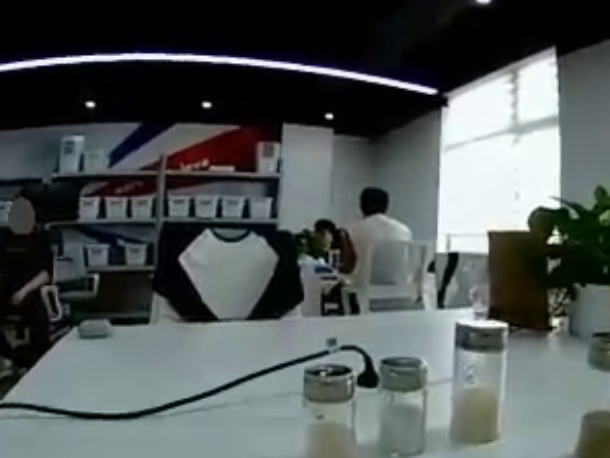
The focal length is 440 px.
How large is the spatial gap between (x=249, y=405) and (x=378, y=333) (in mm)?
504

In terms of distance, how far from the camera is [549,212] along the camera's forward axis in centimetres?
94.9

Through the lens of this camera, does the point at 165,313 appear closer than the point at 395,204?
Yes

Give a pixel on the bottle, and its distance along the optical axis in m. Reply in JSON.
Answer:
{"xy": [608, 417], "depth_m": 0.273}

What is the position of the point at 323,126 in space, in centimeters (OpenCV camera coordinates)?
(20.6, -137.7, 570.2)

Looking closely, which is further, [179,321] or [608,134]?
[608,134]

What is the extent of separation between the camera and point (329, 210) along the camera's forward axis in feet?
18.73

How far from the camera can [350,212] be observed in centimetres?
576.4

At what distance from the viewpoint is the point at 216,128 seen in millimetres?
5586

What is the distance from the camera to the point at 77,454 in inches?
13.53

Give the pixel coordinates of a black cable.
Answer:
(113, 415)

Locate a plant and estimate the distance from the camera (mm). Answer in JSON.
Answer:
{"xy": [608, 251], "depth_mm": 790}

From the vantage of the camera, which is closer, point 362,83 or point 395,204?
point 362,83

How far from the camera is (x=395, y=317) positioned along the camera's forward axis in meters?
1.18

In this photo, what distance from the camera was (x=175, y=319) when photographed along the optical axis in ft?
3.99

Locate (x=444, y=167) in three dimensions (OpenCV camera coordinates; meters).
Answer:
(1.472, -0.690, 4.453)

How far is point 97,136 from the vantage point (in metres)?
5.16

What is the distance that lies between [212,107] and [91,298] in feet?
8.99

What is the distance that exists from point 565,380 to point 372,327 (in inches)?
21.72

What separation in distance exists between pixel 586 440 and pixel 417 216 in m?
4.72
